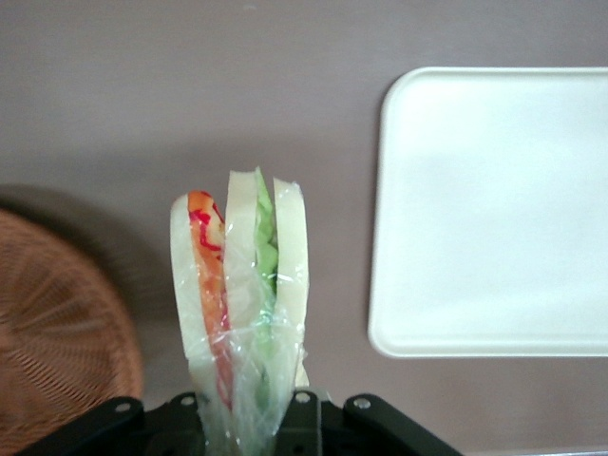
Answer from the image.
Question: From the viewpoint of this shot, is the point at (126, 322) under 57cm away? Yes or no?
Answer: Yes.

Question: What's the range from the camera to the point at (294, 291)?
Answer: 12.7cm.

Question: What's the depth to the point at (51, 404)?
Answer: 37.6cm.

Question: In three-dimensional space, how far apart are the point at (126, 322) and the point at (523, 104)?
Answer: 37.2cm.

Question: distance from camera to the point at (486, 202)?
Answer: 32.3cm.

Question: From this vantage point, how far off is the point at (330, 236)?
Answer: 33.5cm.

